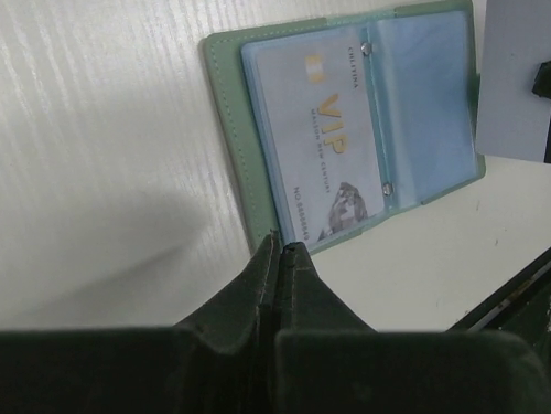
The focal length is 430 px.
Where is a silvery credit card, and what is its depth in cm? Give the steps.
Position in the image: (315, 104)
Endpoints: (304, 36), (332, 234)
Span in the image = √((332 − 304)² + (234 − 36)²) = 200 px
Actual span ≈ 8.8 cm
Depth = focal length × actual span ÷ span in the image = 430 × 8.8 ÷ 200 = 18.9 cm
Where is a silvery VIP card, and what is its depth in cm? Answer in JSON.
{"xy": [538, 21], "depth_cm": 19.7}
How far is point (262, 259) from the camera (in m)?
0.121
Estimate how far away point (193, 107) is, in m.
0.167
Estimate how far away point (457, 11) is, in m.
0.230
